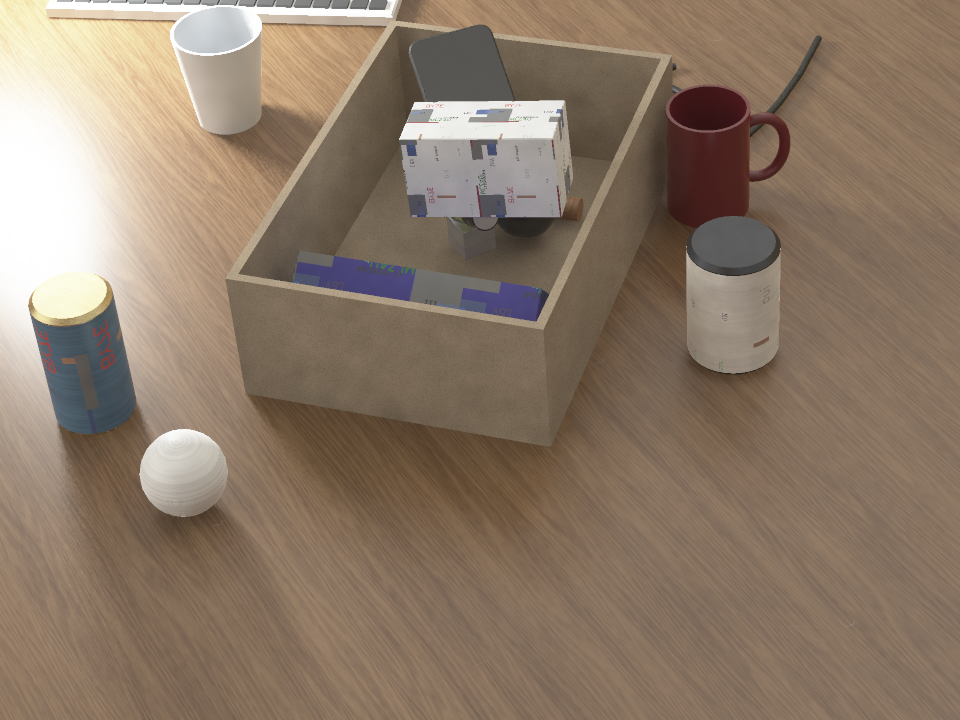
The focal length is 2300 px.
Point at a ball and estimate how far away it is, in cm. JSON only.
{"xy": [183, 473], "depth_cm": 172.3}
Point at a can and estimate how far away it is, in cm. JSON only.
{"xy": [83, 352], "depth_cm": 178.5}
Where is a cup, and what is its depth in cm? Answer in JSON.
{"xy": [221, 66], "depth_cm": 209.2}
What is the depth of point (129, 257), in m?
2.02
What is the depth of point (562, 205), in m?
1.87
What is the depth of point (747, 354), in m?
1.83
